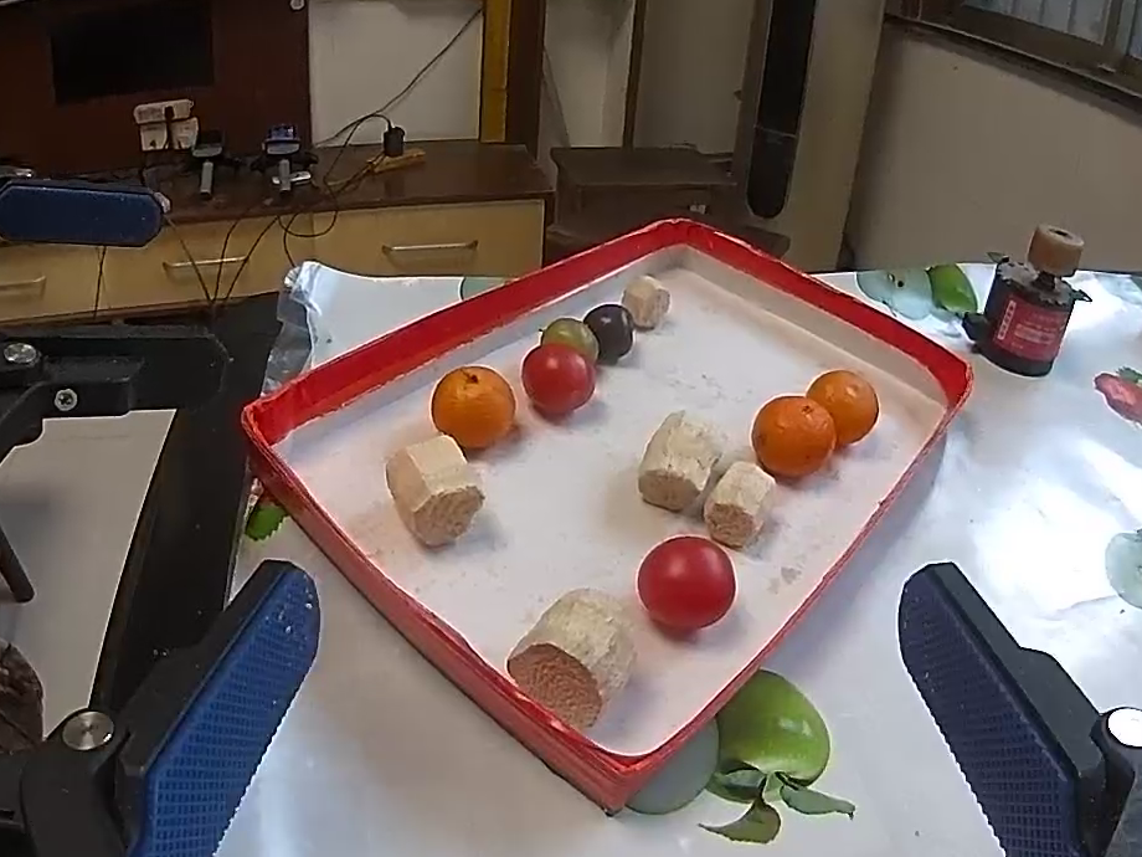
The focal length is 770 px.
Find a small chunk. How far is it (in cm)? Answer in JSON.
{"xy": [436, 494], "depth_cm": 25.6}
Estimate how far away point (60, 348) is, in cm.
12.7
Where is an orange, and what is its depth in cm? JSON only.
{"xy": [795, 432], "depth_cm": 31.6}
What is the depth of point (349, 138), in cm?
210.2
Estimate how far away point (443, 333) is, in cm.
35.2
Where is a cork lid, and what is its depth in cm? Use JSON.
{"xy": [1056, 253], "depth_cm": 40.1}
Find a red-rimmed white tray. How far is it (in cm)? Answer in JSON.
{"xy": [754, 326], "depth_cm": 43.0}
